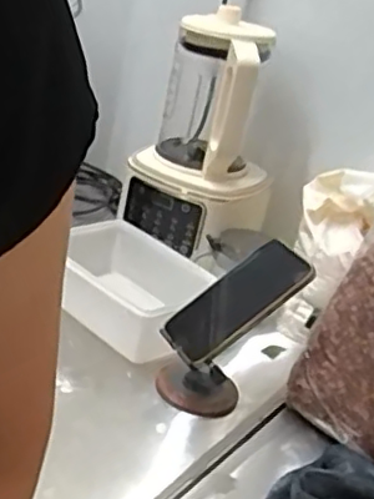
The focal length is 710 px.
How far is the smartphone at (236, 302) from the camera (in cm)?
75.0
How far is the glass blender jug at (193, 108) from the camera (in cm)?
97.7
